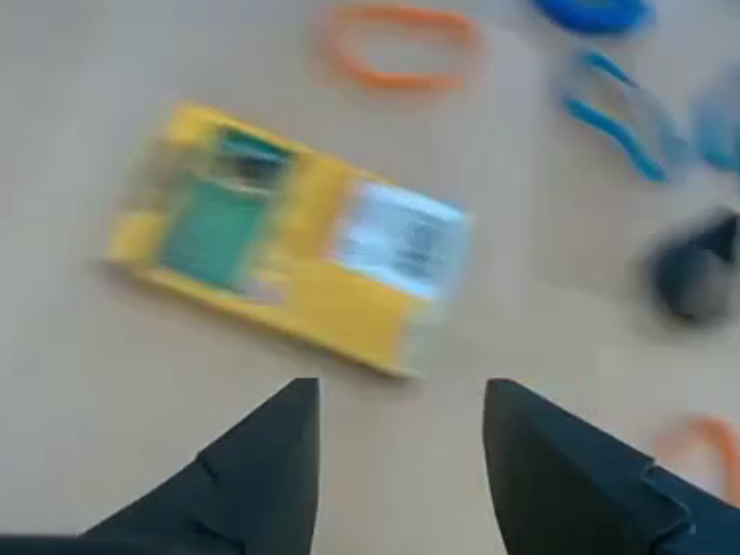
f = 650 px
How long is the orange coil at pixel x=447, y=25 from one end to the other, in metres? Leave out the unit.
0.070
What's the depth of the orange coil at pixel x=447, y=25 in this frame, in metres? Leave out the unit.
0.299
